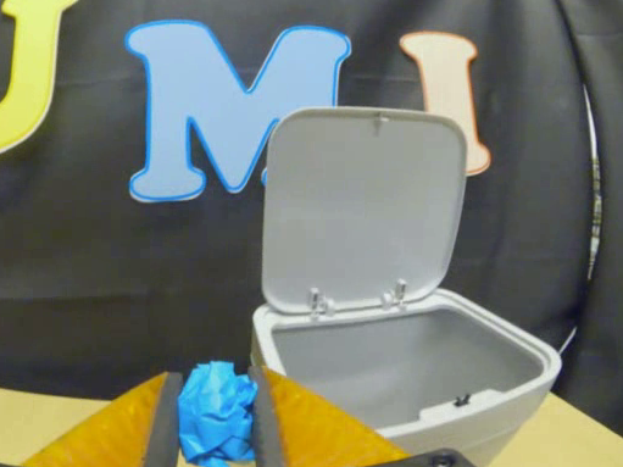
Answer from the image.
Input: what depth is the spot at (390,37) at
Options: 94.5 centimetres | 61.9 centimetres
Output: 61.9 centimetres
Input: Depth estimate for the crumpled blue paper located at (217,411), please.
Options: 27.5 centimetres | 7.0 centimetres | 17.5 centimetres | 11.1 centimetres
Output: 11.1 centimetres
Input: Is the spot at (346,166) further away from the camera than the spot at (11,340)?
Options: No | Yes
Output: No
Input: Which is the far one, the spot at (309,144) or the spot at (38,446)?
Options: the spot at (38,446) | the spot at (309,144)
Output: the spot at (38,446)
Input: How far is the spot at (311,304) from me, looking through this camera?
Options: 36.1 centimetres | 52.4 centimetres | 24.8 centimetres
Output: 36.1 centimetres
Input: Estimate depth: the spot at (107,177).
Options: 30.4 centimetres | 51.1 centimetres
Output: 51.1 centimetres
